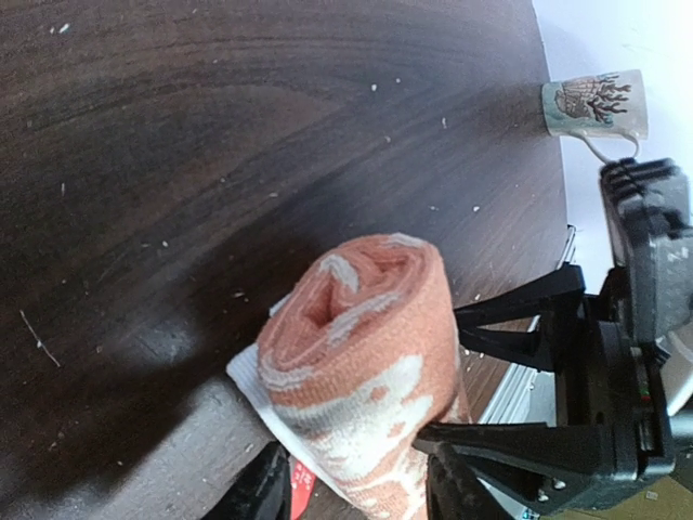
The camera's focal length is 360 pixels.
**What two moves in the plane normal to the approach direction would put the TCP in line with the cloth at (354, 358) in centimeters? Round it. Write numbers in words.**
Left zero centimetres and up three centimetres

**For this image, determine the depth of the cloth at (354, 358). Measure in centimeters. Round it. Write numbers in words.**
Nine centimetres

